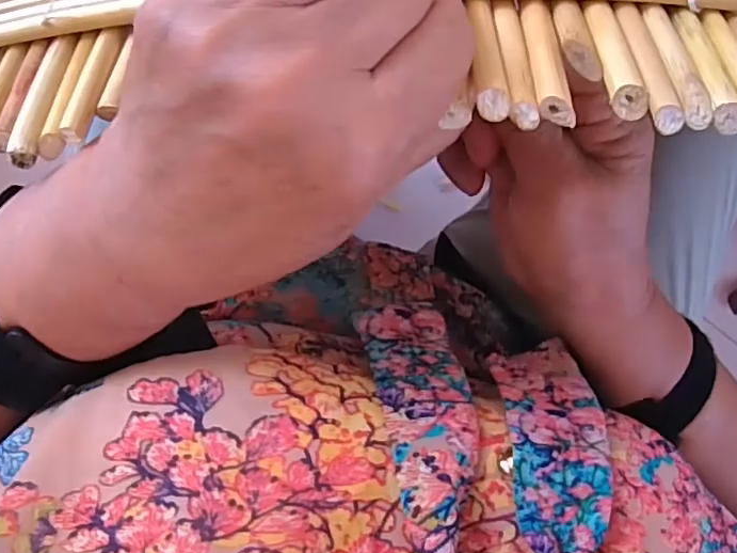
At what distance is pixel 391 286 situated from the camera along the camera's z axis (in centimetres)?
31.7

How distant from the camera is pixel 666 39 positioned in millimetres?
165

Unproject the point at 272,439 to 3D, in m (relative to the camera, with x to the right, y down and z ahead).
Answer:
(-0.026, 0.045, 0.176)

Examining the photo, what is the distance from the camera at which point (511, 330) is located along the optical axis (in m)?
0.34

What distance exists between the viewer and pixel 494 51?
0.17m

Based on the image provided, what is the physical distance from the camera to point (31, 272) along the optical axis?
17.2 cm

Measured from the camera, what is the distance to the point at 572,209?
0.678 feet

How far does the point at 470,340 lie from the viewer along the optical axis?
1.053ft

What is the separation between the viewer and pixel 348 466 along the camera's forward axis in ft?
0.58

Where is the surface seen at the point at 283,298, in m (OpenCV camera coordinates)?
(-0.040, 0.010, 0.310)

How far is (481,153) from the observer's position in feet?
0.75

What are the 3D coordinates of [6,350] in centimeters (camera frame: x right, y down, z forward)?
(-11.2, 2.4, 18.1)
